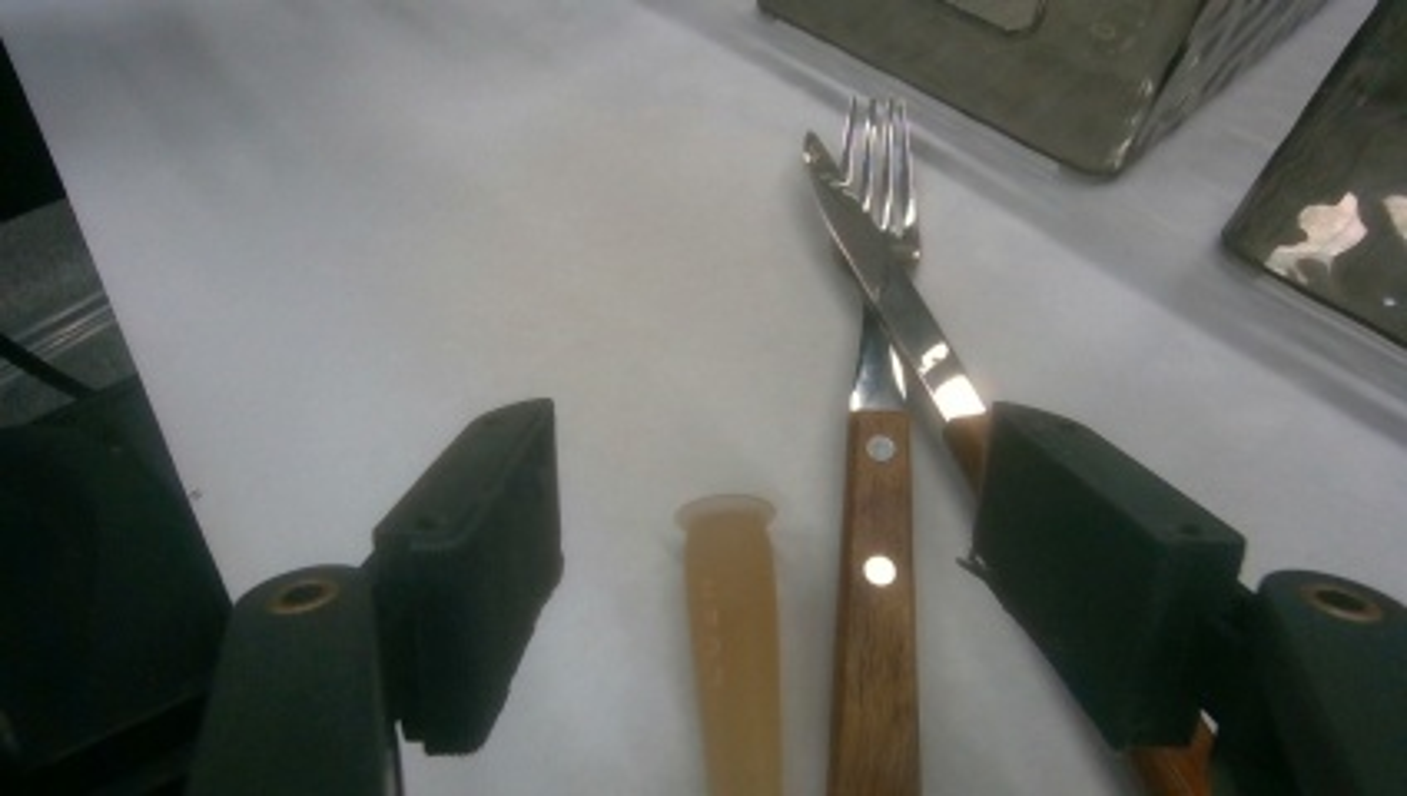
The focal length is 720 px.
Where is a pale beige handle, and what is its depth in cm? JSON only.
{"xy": [731, 575], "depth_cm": 13.9}
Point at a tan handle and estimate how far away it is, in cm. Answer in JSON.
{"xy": [877, 651], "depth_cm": 13.3}
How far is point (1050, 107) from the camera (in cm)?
20.2
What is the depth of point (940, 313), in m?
0.189
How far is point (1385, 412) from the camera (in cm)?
16.2
